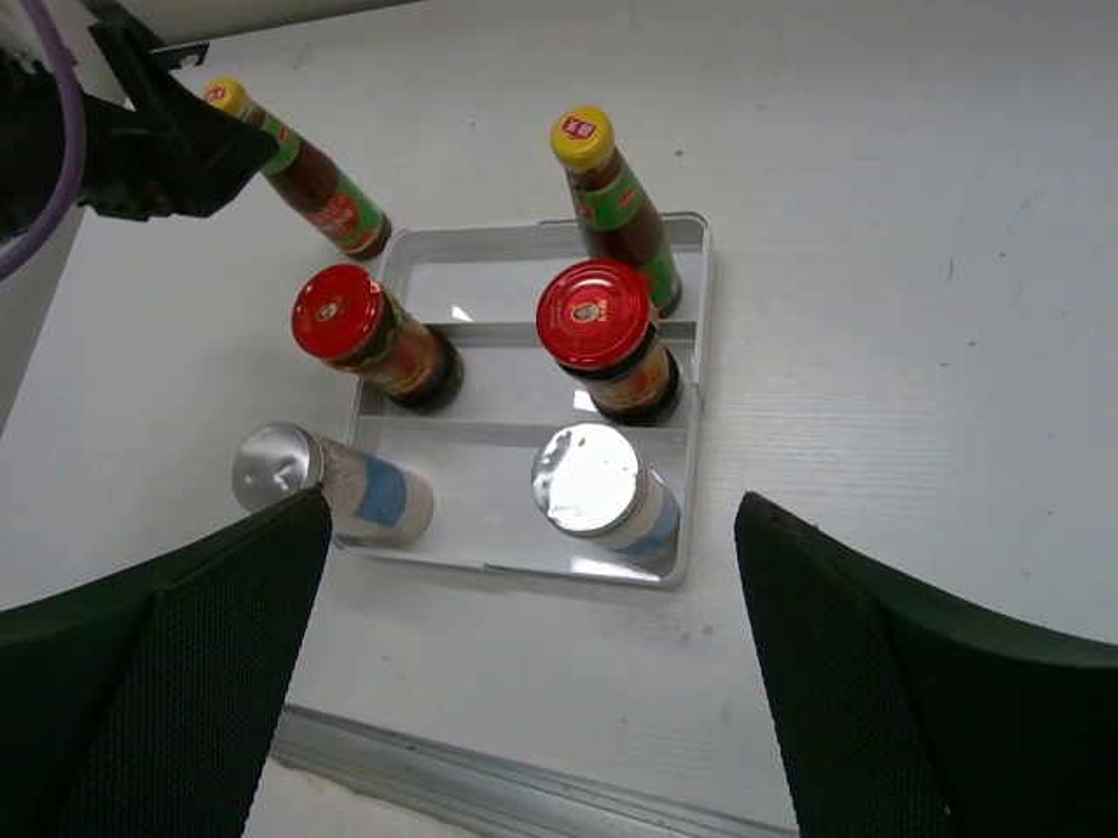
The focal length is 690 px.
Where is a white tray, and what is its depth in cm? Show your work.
Location: (472, 283)
Edge pixels: (510, 569), (539, 224)
Apparent size = sqrt((539 - 510)**2 + (569 - 224)**2) = 346 px
True size ~ 26.7 cm
Depth = focal length * true size / apparent size = 690 * 26.7 / 346 = 53.2 cm
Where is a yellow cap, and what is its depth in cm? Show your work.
Location: (580, 131)
Edge pixels: (572, 108), (592, 168)
Apparent size = sqrt((592 - 572)**2 + (168 - 108)**2) = 63 px
True size ~ 3.2 cm
Depth = focal length * true size / apparent size = 690 * 3.2 / 63 = 35.0 cm
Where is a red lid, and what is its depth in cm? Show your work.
Location: (591, 313)
Edge pixels: (537, 315), (648, 315)
Apparent size = 648 - 537 = 111 px
True size ~ 6.5 cm
Depth = focal length * true size / apparent size = 690 * 6.5 / 111 = 40.4 cm
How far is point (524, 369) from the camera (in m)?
0.541
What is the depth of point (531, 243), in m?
0.555
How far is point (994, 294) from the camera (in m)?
0.450
